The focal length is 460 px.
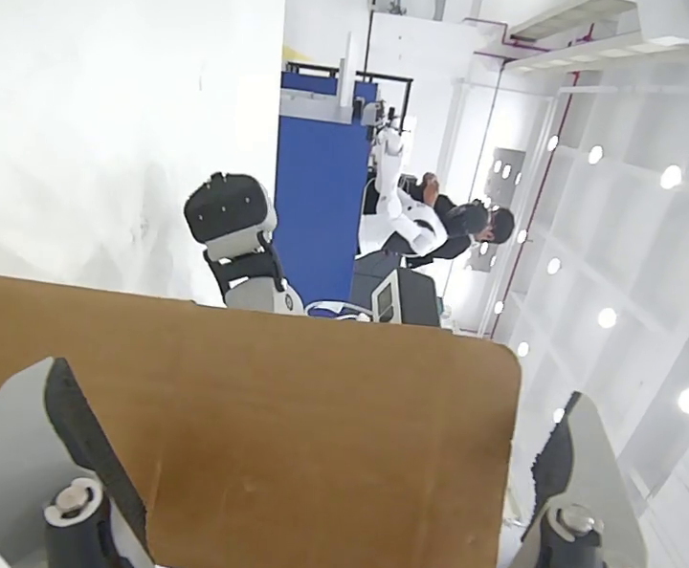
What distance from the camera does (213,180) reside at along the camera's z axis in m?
0.311

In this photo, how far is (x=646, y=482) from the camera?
500.2 cm

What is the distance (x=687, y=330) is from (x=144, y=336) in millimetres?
5899

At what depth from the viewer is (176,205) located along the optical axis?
33.5 cm

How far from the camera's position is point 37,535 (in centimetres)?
7.2

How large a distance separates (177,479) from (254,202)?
215 millimetres

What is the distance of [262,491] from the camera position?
4.75 inches

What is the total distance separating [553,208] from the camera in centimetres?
731.3

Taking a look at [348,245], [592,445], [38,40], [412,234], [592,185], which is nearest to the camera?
[592,445]

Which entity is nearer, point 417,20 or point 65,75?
point 65,75

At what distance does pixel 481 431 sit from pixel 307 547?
5.8cm

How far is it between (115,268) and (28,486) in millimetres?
196

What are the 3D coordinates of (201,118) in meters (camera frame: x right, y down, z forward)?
(-0.108, -0.124, 0.367)

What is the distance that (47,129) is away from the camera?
0.190 m

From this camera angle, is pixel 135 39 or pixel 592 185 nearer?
pixel 135 39

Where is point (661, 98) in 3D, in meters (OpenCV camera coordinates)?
(3.846, -2.242, 5.995)

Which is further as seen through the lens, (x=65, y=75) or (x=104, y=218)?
(x=104, y=218)

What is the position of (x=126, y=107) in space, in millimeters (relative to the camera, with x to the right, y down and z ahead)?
(-114, -92, 254)

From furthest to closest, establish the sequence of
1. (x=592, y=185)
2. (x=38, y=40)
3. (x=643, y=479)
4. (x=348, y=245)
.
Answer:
(x=592, y=185), (x=643, y=479), (x=348, y=245), (x=38, y=40)

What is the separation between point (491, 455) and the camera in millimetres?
122

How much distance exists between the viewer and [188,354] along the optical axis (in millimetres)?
135

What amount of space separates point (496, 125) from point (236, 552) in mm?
8005

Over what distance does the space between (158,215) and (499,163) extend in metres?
7.769
